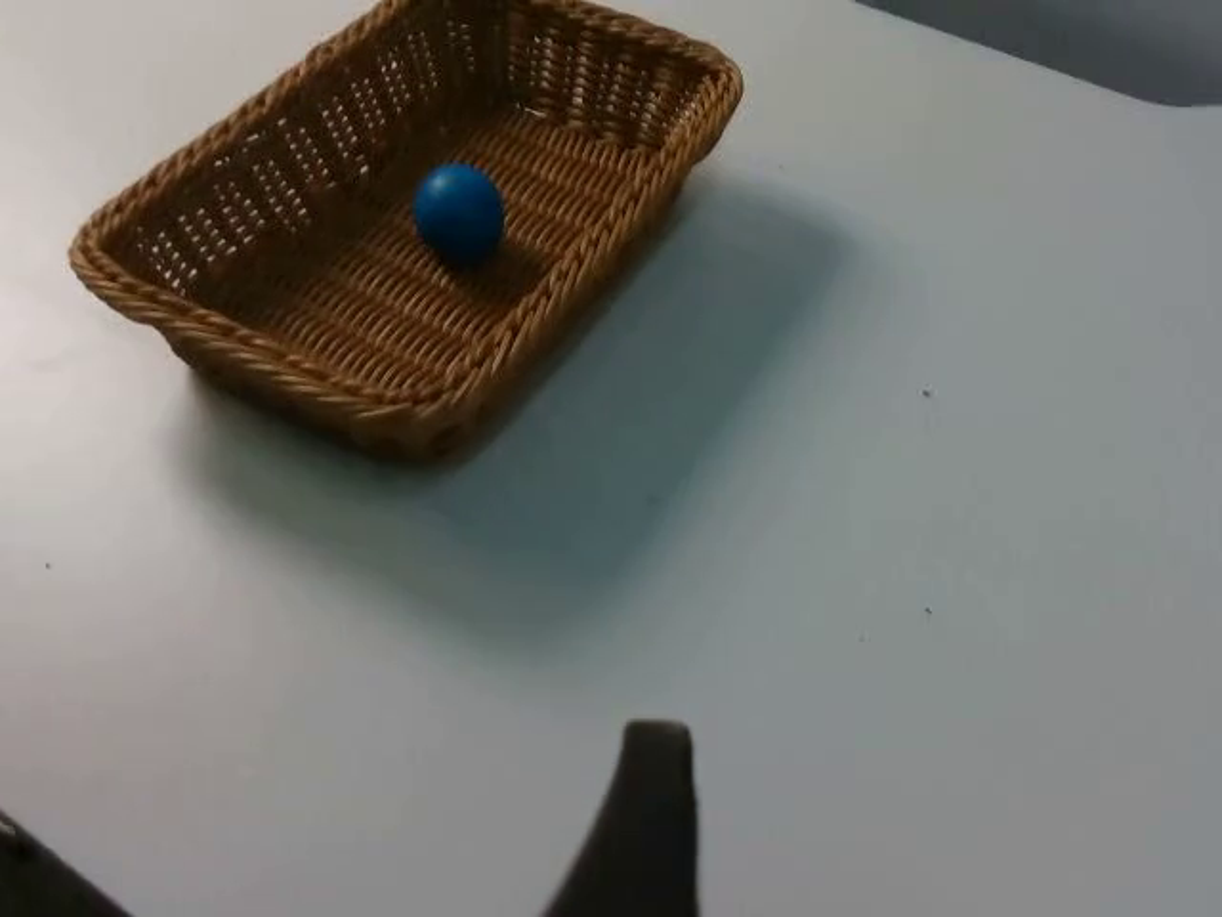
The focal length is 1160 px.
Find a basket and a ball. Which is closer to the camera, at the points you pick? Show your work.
Basket: at (251, 352), depth: about 45.3 cm
Ball: at (461, 213), depth: about 54.4 cm
Compare the depths: 45.3 < 54.4
Answer: basket
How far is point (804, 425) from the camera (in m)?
0.526
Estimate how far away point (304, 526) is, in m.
0.479
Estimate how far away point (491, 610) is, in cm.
45.7
